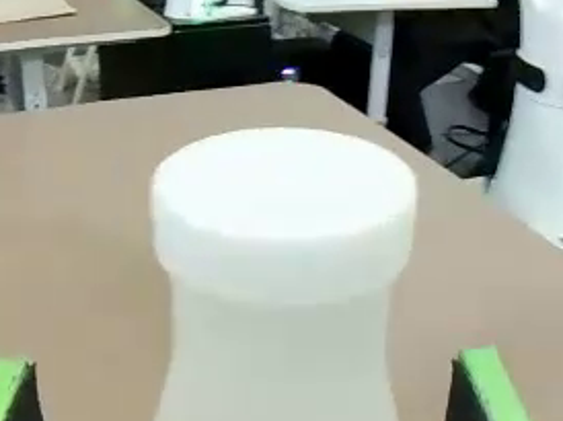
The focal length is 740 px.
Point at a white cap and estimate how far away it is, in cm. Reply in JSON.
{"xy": [272, 214], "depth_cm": 12.5}
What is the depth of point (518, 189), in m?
0.720
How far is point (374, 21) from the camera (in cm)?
191.2
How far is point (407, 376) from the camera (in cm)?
34.4
